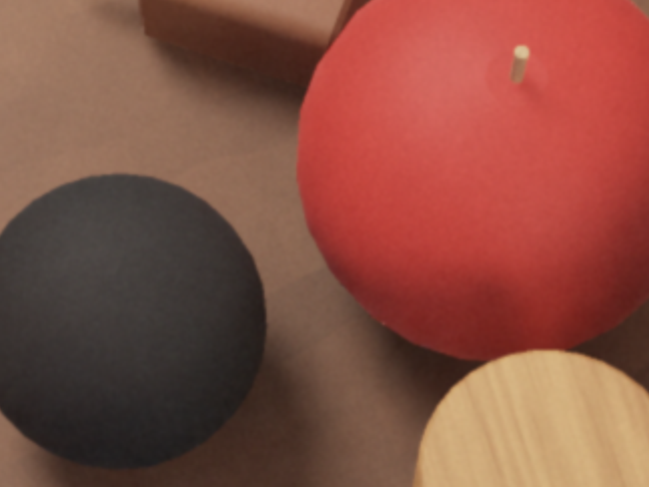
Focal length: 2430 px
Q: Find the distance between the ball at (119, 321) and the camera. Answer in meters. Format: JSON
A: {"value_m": 0.437}
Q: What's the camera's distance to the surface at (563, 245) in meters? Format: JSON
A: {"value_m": 0.438}
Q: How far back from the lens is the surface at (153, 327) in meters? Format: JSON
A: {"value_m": 0.439}
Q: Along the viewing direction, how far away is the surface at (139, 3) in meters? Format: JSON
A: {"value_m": 0.505}
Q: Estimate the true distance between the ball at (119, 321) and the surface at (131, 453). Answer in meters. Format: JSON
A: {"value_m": 0.029}
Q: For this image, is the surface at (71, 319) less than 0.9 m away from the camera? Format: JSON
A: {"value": true}
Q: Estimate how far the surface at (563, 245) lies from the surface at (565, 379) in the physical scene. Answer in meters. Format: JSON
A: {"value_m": 0.041}
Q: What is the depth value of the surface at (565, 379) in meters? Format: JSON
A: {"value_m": 0.404}
